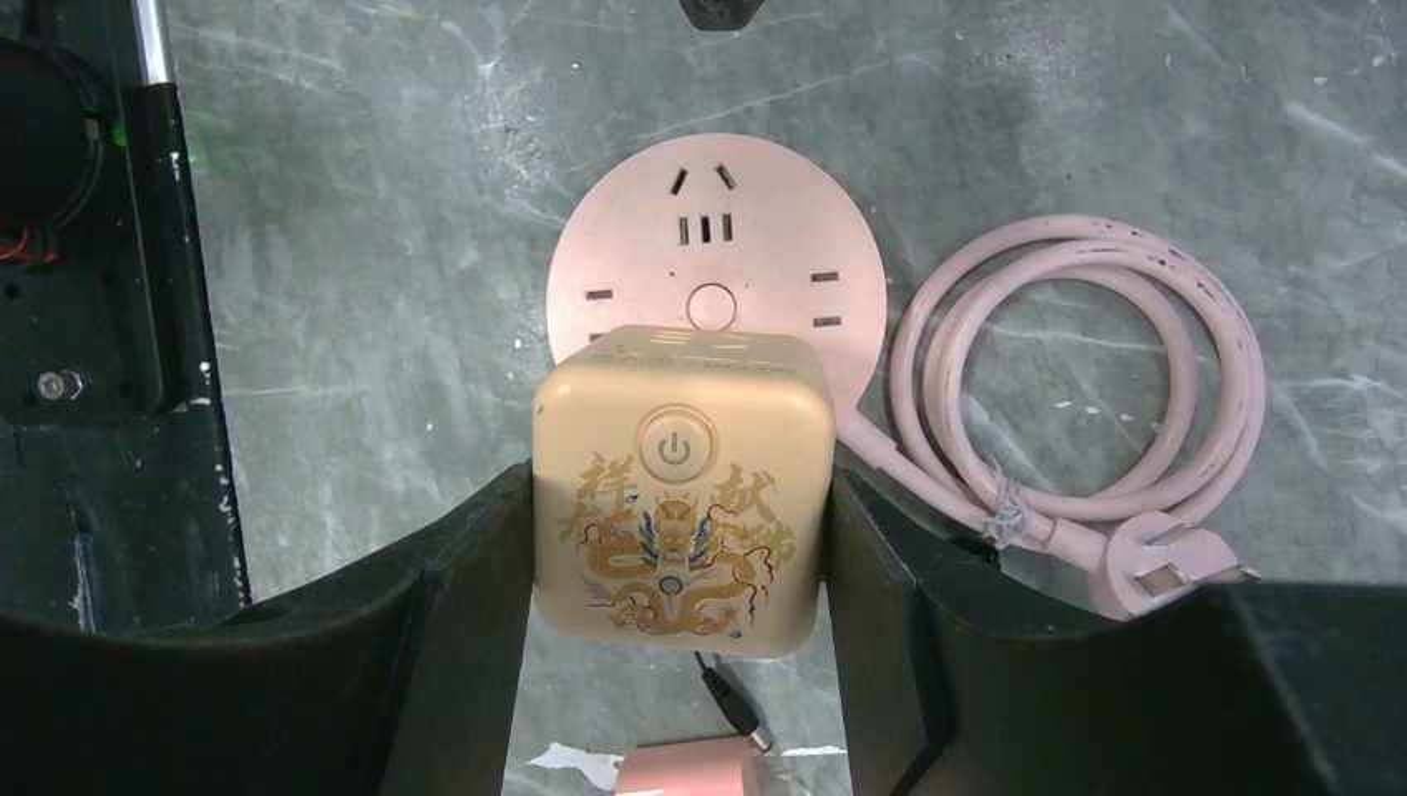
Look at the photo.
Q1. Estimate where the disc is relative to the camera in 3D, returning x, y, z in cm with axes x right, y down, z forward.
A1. [0.0, -4.6, 20.8]

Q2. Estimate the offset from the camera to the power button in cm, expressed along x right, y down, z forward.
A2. [-0.7, 0.7, 13.0]

